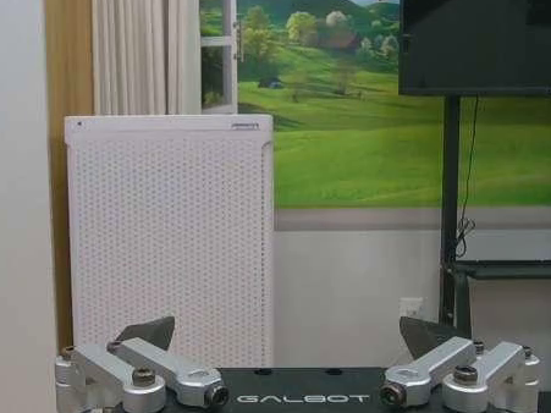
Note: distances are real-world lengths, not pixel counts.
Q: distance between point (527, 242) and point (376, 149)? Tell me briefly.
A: Roughly 0.65 meters in a straight line.
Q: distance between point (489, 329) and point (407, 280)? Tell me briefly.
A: Roughly 0.36 meters in a straight line.
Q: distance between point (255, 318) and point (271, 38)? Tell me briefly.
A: Roughly 1.01 meters in a straight line.
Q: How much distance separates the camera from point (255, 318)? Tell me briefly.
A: Looks like 1.28 meters.
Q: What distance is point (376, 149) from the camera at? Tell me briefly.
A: 1.76 meters or so.
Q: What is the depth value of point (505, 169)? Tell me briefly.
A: 1.75 meters from the camera.
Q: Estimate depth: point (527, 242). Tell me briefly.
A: Approximately 1.77 meters.
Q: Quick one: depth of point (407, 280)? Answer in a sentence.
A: It's 1.79 meters away.
